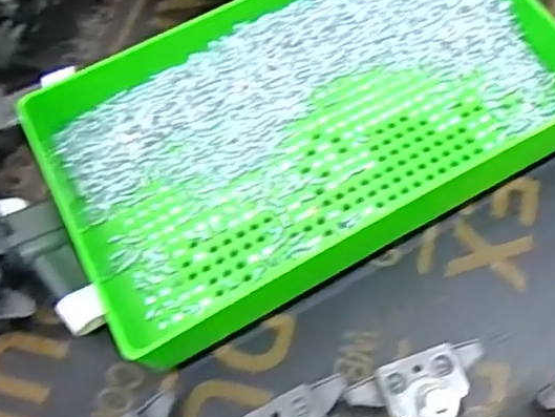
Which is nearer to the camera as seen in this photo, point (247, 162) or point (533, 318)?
point (533, 318)

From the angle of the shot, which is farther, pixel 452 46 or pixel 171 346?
pixel 452 46

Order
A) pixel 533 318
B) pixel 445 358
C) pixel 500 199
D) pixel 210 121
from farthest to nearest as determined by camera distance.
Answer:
pixel 210 121 > pixel 500 199 > pixel 533 318 > pixel 445 358

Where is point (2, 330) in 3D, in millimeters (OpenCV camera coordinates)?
(-124, 57, 319)

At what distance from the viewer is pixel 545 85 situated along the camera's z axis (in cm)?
31.4

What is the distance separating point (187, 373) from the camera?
0.965ft

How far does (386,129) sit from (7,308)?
7.54 inches

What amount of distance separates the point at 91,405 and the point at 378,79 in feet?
0.68

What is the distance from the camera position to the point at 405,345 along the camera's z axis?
281 millimetres

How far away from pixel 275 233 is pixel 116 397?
0.10 meters

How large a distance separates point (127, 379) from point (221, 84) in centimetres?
15.1

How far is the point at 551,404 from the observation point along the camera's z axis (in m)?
0.24

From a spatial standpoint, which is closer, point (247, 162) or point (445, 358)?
point (445, 358)

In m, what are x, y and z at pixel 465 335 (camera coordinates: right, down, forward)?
(0.085, 0.057, 0.278)

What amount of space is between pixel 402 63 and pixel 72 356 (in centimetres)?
21.3

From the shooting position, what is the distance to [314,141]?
0.32 metres

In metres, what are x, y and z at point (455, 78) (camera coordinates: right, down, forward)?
(0.093, -0.067, 0.324)

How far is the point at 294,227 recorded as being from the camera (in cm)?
30.3

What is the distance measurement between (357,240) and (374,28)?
0.380ft

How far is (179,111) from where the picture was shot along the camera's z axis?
33.9 cm

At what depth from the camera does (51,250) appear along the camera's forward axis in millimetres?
313

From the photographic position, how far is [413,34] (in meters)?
0.33

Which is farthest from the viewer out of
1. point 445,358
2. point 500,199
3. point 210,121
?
point 210,121
